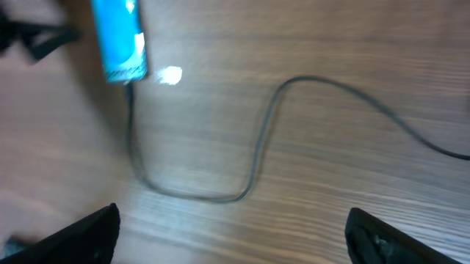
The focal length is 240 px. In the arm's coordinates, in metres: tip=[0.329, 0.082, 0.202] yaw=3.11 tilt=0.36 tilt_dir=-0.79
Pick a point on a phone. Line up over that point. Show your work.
Phone: at (121, 41)
Where the gripper would land: (278, 130)
Gap right in the image: about -0.220 m
Gap up in the image: about 0.115 m
Image right, in the arm's axes = (cos(yaw), sin(yaw)) = (cos(3.11), sin(3.11)) = (-1.000, 0.032)
Image up, in the arm's axes = (-sin(yaw), cos(yaw)) = (-0.032, -1.000)
Move = gap right * image right + gap up * image up = -0.220 * (-1.000, 0.032) + 0.115 * (-0.032, -1.000) = (0.216, -0.122) m
New position = tip + move = (0.329, 0.082) + (0.216, -0.122) = (0.545, -0.040) m
Distance to move = sqrt(0.216^2 + (-0.122)^2) = 0.248 m
Lined up to begin with (within 0.02 m)? 0.248 >= 0.02, so no
